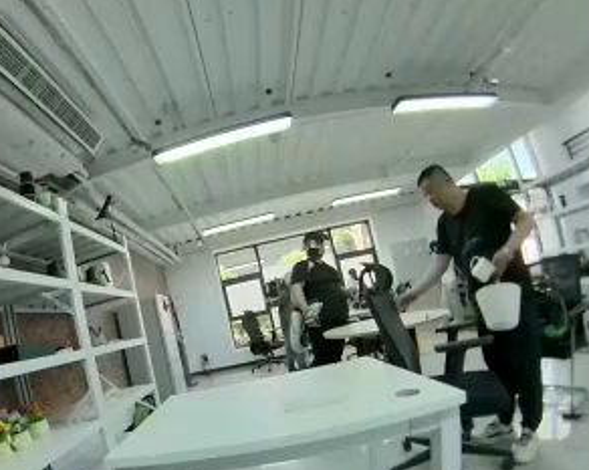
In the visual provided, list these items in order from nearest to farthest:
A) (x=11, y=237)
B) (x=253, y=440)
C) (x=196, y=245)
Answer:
(x=253, y=440) < (x=11, y=237) < (x=196, y=245)

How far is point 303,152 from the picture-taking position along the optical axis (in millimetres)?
4123

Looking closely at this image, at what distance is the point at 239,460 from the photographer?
20.32 inches

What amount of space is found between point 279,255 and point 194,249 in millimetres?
1644

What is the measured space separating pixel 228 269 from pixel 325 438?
540.9cm

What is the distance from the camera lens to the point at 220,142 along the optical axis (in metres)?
2.65

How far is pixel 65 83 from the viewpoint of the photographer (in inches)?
72.43

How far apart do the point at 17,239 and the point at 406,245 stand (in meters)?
6.24

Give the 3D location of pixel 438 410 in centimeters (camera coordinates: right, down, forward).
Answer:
(32.6, 33.8, 58.2)

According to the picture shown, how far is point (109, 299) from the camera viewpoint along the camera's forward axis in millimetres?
2175

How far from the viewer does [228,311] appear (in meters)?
5.59

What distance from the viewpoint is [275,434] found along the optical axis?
550 mm

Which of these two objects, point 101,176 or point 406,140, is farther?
point 406,140

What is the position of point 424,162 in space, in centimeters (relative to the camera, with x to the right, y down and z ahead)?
(206.6, -118.8, 515.7)

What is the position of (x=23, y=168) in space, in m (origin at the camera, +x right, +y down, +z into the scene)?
(-2.043, -0.696, 1.872)

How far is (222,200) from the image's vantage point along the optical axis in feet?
15.61

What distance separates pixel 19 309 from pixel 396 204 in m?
6.42

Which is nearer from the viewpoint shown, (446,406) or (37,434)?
(446,406)

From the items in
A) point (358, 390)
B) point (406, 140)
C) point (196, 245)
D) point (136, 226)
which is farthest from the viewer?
point (196, 245)

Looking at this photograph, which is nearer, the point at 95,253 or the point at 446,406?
the point at 446,406

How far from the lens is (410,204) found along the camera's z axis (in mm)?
6597

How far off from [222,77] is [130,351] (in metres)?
3.00

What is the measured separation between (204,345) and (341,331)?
12.530 feet
